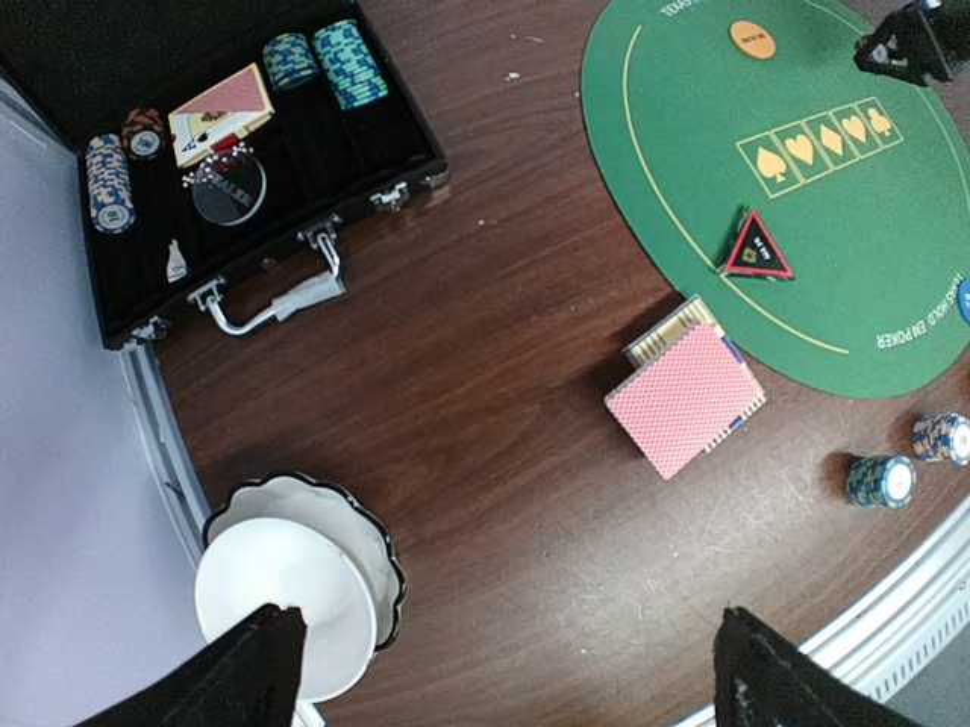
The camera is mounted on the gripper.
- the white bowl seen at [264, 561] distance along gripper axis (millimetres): 131
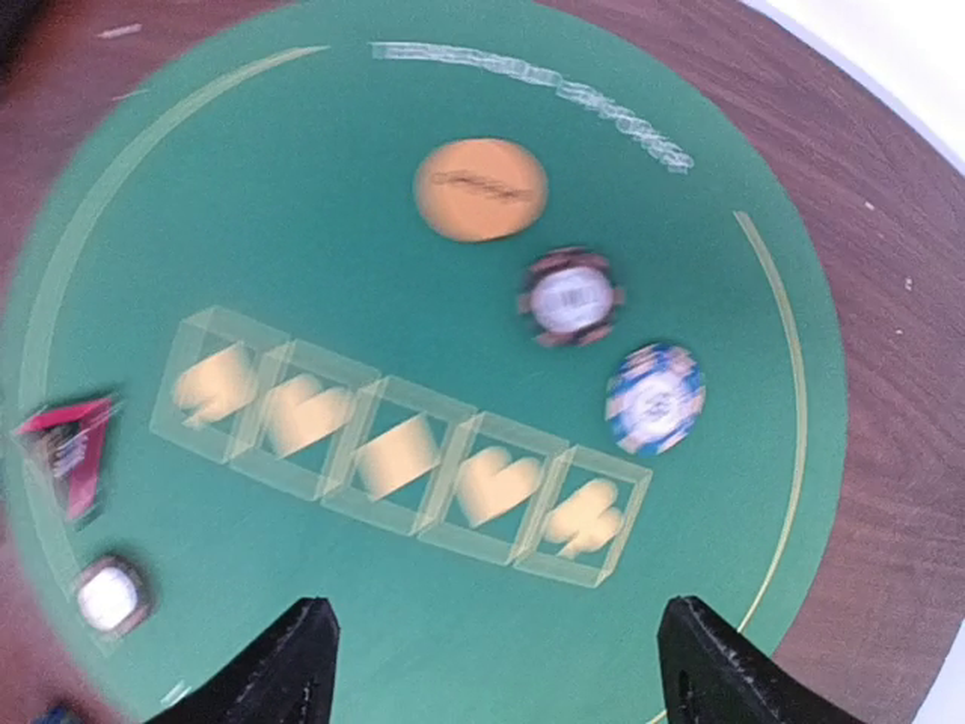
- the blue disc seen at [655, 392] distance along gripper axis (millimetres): 136
